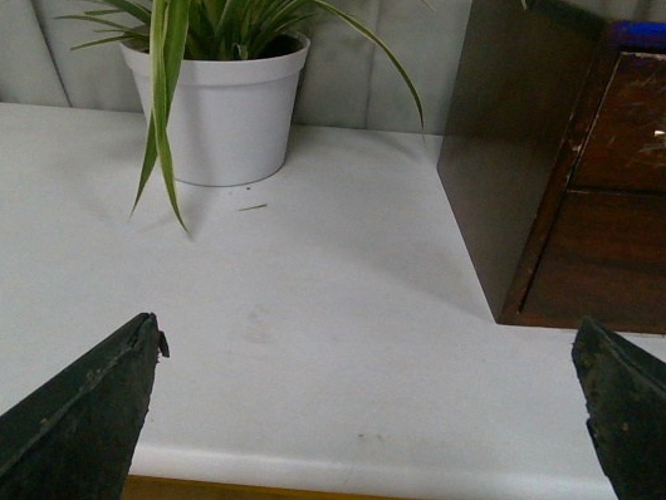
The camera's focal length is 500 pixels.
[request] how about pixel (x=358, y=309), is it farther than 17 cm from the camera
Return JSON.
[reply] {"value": true}
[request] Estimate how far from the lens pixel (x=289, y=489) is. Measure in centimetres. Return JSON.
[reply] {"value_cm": 27.0}
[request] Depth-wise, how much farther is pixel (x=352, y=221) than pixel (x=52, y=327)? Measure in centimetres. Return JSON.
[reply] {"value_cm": 13.9}
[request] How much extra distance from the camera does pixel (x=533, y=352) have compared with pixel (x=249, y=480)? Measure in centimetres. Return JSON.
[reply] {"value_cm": 8.0}
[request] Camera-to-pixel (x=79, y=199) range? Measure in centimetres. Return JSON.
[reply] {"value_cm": 46.8}
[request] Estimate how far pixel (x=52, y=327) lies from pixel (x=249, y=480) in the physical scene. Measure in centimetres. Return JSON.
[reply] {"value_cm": 17.4}
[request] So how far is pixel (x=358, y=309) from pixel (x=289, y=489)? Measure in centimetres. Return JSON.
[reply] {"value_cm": 13.7}
